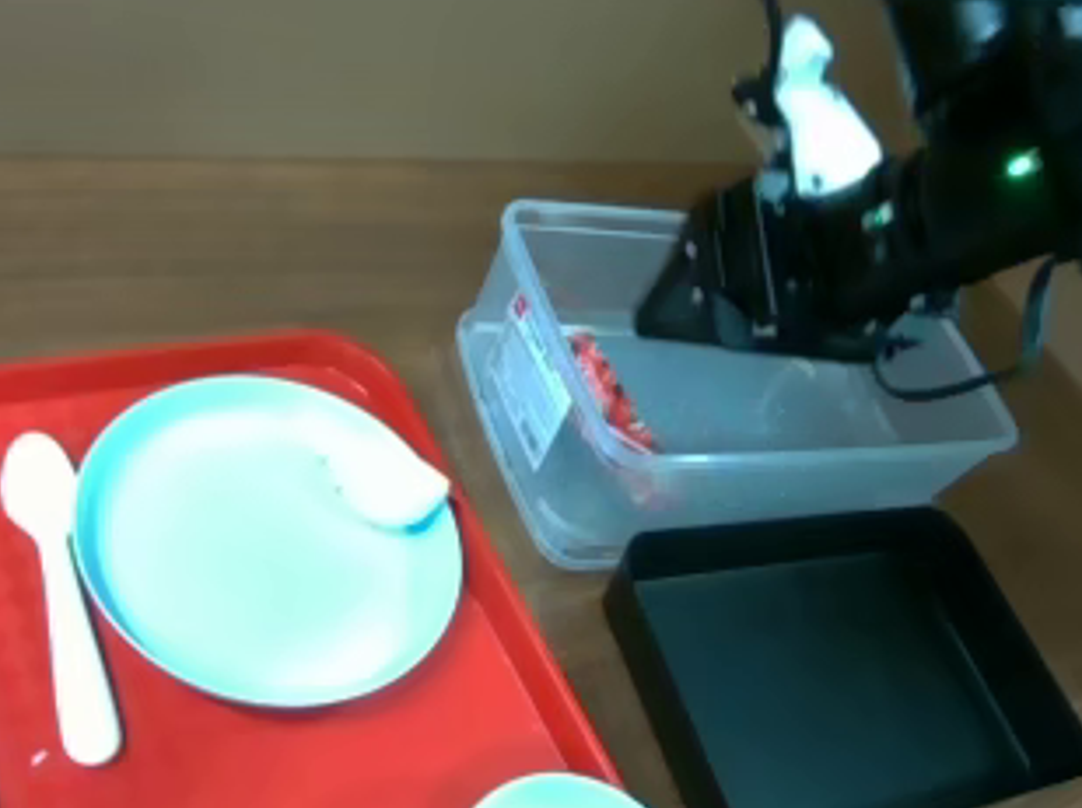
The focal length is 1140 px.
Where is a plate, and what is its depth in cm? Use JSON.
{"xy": [278, 603], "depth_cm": 53.1}
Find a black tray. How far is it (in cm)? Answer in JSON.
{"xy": [856, 701], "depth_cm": 64.6}
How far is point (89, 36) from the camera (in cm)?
59.6
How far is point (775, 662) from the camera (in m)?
0.639
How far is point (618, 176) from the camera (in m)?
0.873
